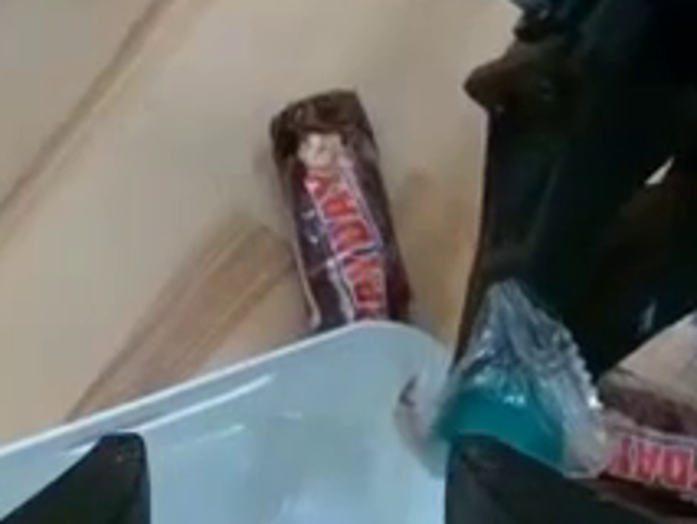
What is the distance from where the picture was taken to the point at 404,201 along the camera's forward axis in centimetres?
36.1

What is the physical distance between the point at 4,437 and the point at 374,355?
11.7 centimetres

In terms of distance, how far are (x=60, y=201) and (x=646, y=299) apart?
0.608 ft

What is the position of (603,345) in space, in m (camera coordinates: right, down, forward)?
(0.050, 0.017, 0.220)

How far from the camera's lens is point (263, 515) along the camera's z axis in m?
0.311

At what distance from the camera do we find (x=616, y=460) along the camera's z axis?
331mm

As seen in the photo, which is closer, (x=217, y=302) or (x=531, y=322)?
(x=531, y=322)

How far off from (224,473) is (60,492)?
0.223 meters

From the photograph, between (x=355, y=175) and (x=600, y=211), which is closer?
(x=600, y=211)

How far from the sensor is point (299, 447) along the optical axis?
31.2cm

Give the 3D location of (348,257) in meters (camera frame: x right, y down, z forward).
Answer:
(-0.001, -0.001, 0.329)

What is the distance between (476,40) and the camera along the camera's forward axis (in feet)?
1.267

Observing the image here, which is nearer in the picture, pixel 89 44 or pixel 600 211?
pixel 600 211

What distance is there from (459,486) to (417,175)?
267 mm

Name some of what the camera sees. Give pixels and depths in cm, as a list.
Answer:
- white tray (292, 512): 31.4 cm

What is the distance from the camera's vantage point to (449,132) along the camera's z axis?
0.373 meters

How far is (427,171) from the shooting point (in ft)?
1.202

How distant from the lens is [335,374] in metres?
0.276
